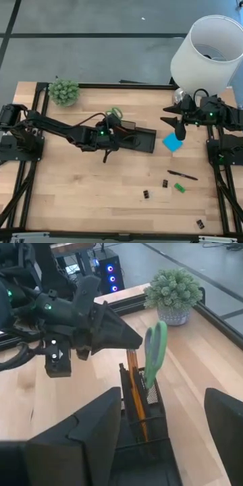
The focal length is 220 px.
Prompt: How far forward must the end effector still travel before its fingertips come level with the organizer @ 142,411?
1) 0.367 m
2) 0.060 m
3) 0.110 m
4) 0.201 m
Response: 4

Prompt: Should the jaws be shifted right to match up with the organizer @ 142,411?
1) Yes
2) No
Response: 2

